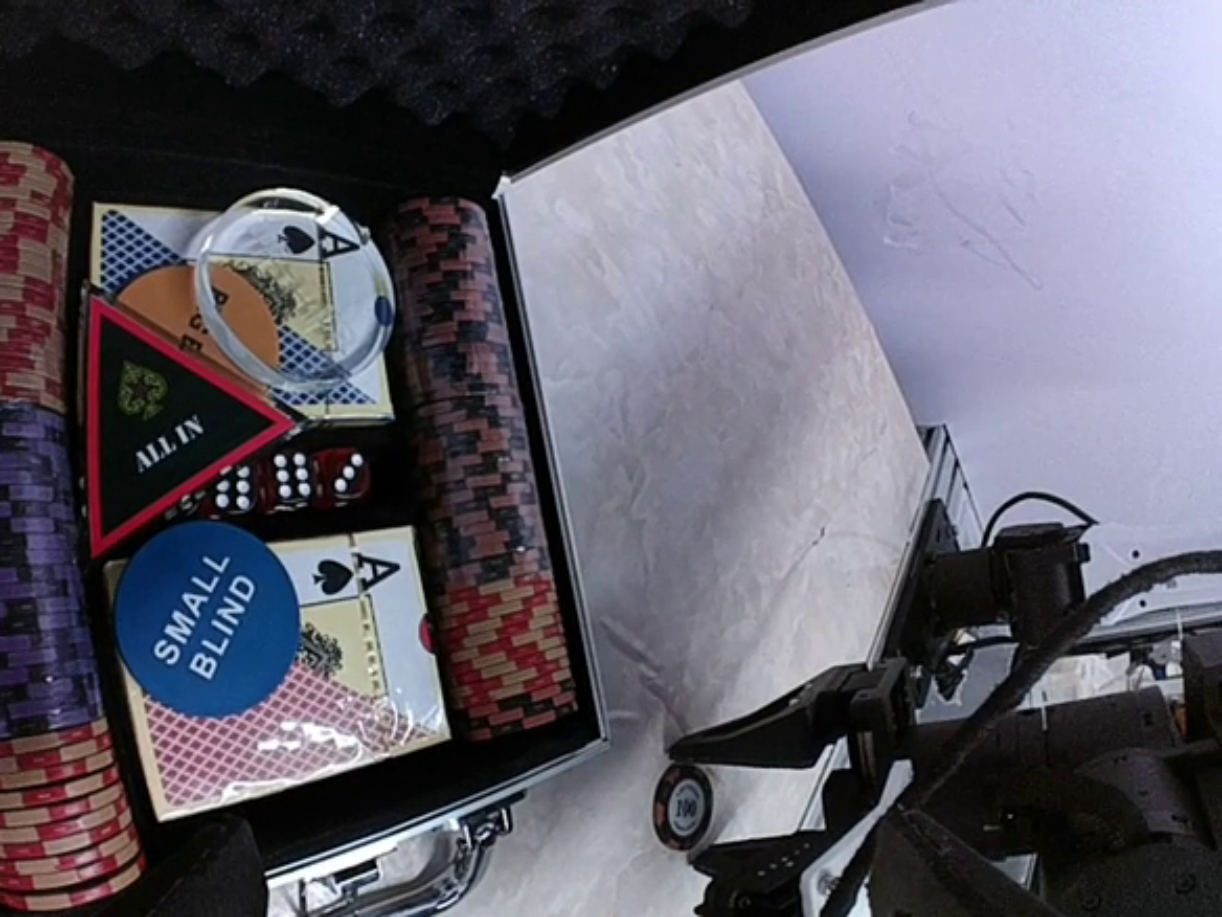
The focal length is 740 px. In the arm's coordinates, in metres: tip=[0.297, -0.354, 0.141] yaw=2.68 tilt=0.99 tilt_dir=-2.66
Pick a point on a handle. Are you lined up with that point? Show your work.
Handle: at (365, 911)
Spot straight below the gripper: (280, 795)
Error right in the picture ≈ 0.035 m
Error up in the picture ≈ -0.041 m
Picture right, in the arm's axes = (cos(yaw), sin(yaw)) = (cos(2.68), sin(2.68)) = (-0.895, 0.445)
Picture up, in the arm's axes = (-sin(yaw), cos(yaw)) = (-0.445, -0.895)
Move = error right · picture right + error up · picture up = 0.035 · (-0.895, 0.445) + (-0.041) · (-0.445, -0.895) = (-0.013, 0.052) m
Target = tip + move = (0.297, -0.354) + (-0.013, 0.052) = (0.284, -0.302) m
Distance to move = √((-0.013)² + 0.052²) = 0.054 m
Lined up (within 0.02 m)? 0.054 ≥ 0.02, so no
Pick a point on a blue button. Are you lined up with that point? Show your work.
Blue button: at (206, 601)
Spot straight below the gripper: (280, 795)
Error right in the picture ≈ -0.024 m
Error up in the picture ≈ 0.047 m
Picture right, in the arm's axes = (cos(yaw), sin(yaw)) = (cos(2.68), sin(2.68)) = (-0.895, 0.445)
Picture up, in the arm's axes = (-sin(yaw), cos(yaw)) = (-0.445, -0.895)
Move = error right · picture right + error up · picture up = -0.024 · (-0.895, 0.445) + 0.047 · (-0.445, -0.895) = (0.001, -0.053) m
Target = tip + move = (0.297, -0.354) + (0.001, -0.053) = (0.298, -0.407) m
Distance to move = √(0.001² + (-0.053)²) = 0.053 m
Lined up (within 0.02 m)? 0.053 ≥ 0.02, so no
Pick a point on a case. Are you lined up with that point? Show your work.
Case: at (160, 135)
Spot straight below the gripper: (280, 795)
Error right in the picture ≈ -0.063 m
Error up in the picture ≈ 0.167 m
Picture right, in the arm's axes = (cos(yaw), sin(yaw)) = (cos(2.68), sin(2.68)) = (-0.895, 0.445)
Picture up, in the arm's axes = (-sin(yaw), cos(yaw)) = (-0.445, -0.895)
Move = error right · picture right + error up · picture up = -0.063 · (-0.895, 0.445) + 0.167 · (-0.445, -0.895) = (-0.018, -0.178) m
Target = tip + move = (0.297, -0.354) + (-0.018, -0.178) = (0.279, -0.532) m
Distance to move = √((-0.018)² + (-0.178)²) = 0.179 m
Lined up (within 0.02 m)? 0.179 ≥ 0.02, so no
